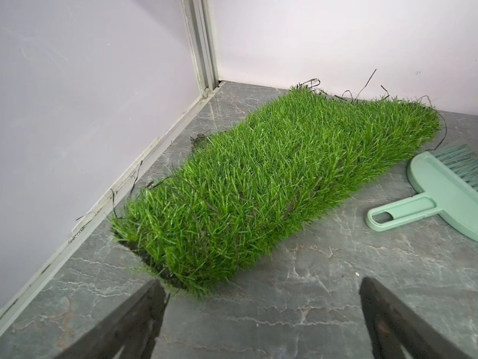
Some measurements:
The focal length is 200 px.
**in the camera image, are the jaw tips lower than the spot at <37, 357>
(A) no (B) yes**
(A) no

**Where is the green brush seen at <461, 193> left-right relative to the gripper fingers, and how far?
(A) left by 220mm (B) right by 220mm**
(B) right by 220mm

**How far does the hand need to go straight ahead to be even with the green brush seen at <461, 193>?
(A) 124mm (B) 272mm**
(A) 124mm

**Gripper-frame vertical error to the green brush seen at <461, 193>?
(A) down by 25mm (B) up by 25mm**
(A) down by 25mm

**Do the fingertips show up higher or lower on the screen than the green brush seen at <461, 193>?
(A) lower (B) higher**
(A) lower

